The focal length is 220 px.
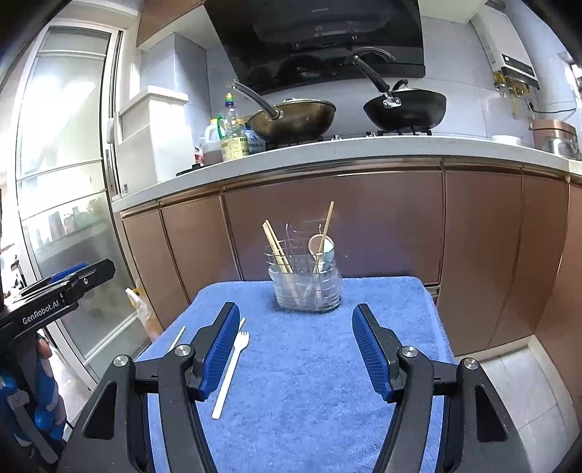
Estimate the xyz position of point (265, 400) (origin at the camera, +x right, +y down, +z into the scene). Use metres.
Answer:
(-0.043, 0.216, 0.263)

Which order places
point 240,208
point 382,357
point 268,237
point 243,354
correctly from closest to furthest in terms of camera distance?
point 382,357
point 243,354
point 268,237
point 240,208

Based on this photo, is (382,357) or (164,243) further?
(164,243)

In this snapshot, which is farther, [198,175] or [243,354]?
[198,175]

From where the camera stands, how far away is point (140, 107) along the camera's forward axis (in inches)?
20.72

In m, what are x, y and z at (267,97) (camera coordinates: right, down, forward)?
(-0.140, -0.753, 0.933)

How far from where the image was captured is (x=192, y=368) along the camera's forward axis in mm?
67

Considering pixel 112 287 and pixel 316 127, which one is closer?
pixel 316 127

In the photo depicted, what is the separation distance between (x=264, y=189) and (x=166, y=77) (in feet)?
2.783

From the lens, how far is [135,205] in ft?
2.098

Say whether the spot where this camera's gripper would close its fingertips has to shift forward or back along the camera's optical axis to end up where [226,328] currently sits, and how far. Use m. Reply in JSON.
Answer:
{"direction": "back", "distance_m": 0.036}

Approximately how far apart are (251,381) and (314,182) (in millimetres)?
424

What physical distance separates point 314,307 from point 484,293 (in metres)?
0.536

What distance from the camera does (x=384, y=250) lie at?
52.2cm

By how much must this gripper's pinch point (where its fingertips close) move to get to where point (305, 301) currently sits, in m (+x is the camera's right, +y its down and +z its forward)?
(0.018, 0.072, 0.317)

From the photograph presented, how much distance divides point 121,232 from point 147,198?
0.417 metres

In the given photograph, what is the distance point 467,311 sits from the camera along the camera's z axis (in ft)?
1.711

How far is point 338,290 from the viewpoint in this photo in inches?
17.46

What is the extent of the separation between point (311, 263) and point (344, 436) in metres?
0.334

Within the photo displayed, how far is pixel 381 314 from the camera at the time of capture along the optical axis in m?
0.401

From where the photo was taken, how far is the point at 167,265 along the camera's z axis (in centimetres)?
70.5

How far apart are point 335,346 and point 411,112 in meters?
0.681

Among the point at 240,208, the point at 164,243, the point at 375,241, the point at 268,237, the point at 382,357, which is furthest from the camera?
the point at 164,243

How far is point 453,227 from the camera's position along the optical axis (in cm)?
45.8

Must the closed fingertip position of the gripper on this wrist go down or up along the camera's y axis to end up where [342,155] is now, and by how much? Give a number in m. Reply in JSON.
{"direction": "up", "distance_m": 0.240}

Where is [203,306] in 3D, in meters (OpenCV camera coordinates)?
(-0.238, 0.152, 0.531)

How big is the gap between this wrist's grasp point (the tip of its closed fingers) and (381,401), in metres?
0.222
